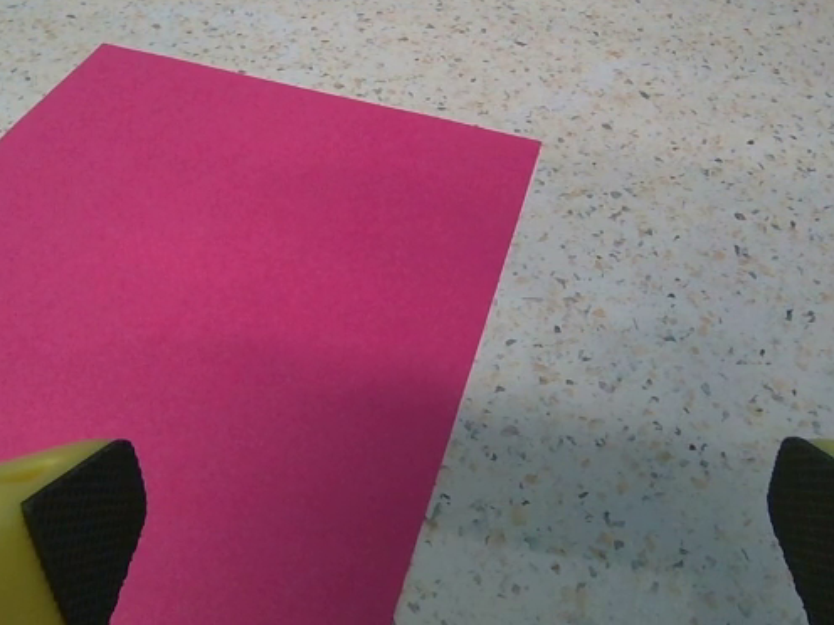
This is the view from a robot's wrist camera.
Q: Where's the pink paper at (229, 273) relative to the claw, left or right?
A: The answer is left.
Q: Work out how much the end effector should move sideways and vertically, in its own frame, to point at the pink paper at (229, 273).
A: Shift 7.0 cm left and 3.1 cm down.
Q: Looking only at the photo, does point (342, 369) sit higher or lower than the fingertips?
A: Point (342, 369) is higher in the photo.
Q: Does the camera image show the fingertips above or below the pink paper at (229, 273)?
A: In the camera image, the fingertips are below the pink paper at (229, 273).
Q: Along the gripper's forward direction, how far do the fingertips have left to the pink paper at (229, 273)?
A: Close to 11.0 cm.
